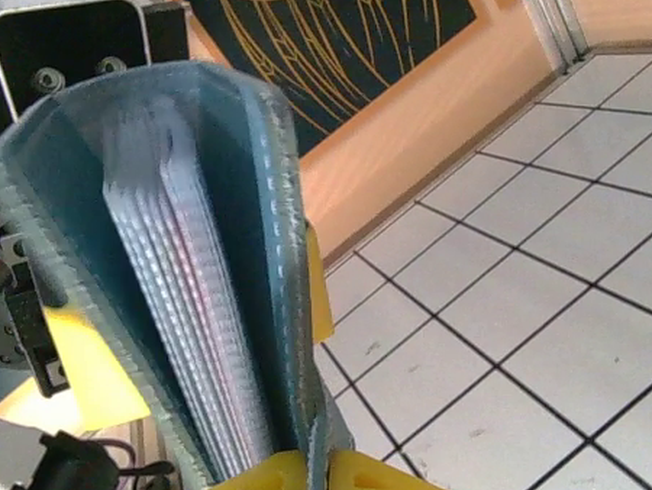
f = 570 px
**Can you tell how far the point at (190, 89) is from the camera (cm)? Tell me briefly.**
Estimated at 9.9 centimetres.

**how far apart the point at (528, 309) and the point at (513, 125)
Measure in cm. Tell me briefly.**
roughly 33.7 centimetres

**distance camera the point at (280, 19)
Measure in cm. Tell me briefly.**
I'd say 70.8 centimetres.

